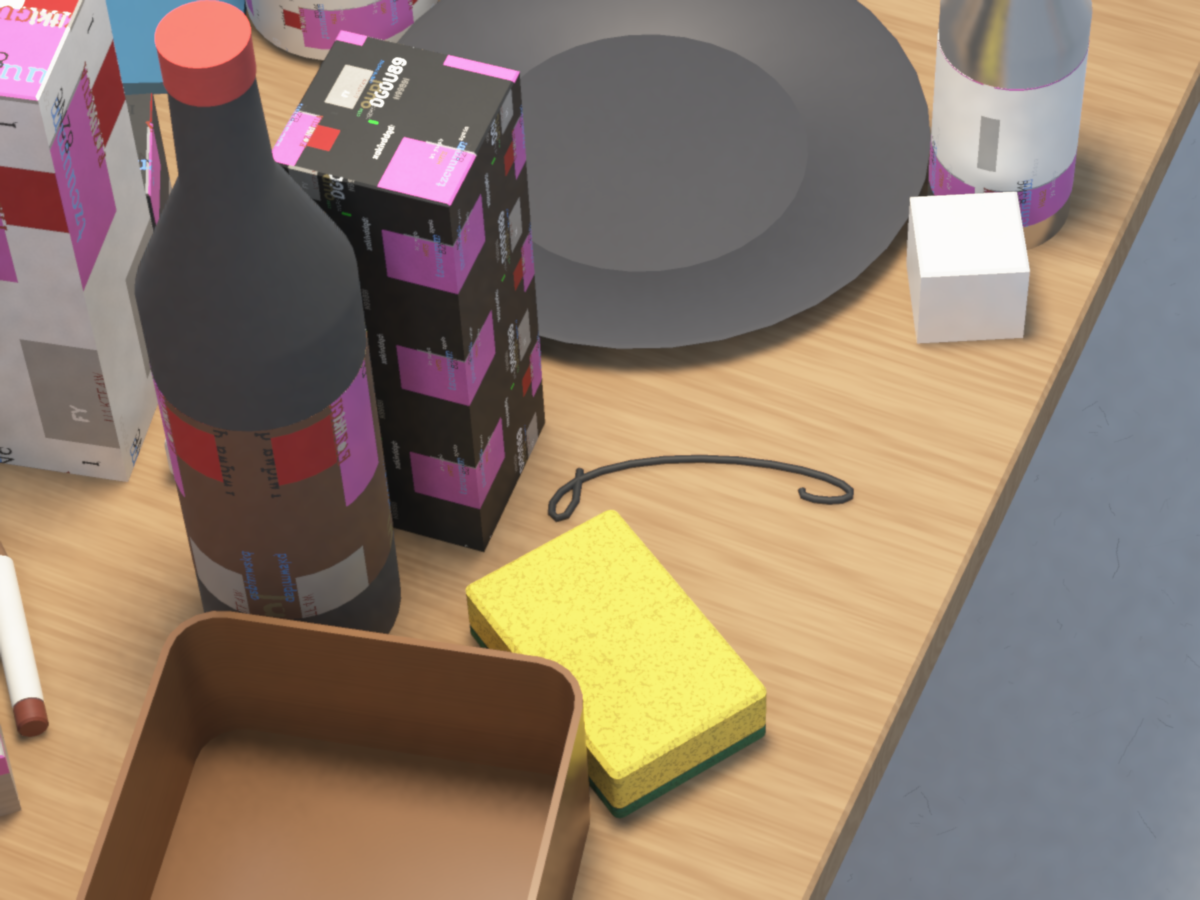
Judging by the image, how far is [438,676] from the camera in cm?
117.0

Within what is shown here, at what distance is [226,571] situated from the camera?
119.4 cm

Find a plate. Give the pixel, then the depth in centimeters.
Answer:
[698, 155], 139.7 centimeters

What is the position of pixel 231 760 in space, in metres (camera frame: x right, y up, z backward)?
(-0.136, -0.115, -1.215)

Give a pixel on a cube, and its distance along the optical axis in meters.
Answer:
(967, 267), 1.301 meters

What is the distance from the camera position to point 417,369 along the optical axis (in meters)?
1.20

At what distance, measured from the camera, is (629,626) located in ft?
3.98

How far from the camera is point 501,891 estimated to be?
3.857 ft

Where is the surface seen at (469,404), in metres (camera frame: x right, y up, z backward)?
(-0.048, 0.017, -1.203)

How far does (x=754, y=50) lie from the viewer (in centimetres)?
143.3

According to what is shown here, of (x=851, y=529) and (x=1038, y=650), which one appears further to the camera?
(x=1038, y=650)

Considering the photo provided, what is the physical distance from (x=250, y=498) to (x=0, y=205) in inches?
5.67

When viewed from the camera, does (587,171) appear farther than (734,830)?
Yes

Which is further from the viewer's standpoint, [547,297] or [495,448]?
[547,297]

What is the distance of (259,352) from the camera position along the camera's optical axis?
1093 millimetres

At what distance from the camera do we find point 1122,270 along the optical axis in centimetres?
218.2

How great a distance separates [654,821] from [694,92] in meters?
0.37

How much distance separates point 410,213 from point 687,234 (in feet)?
0.85

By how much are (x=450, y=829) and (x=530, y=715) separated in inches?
2.12
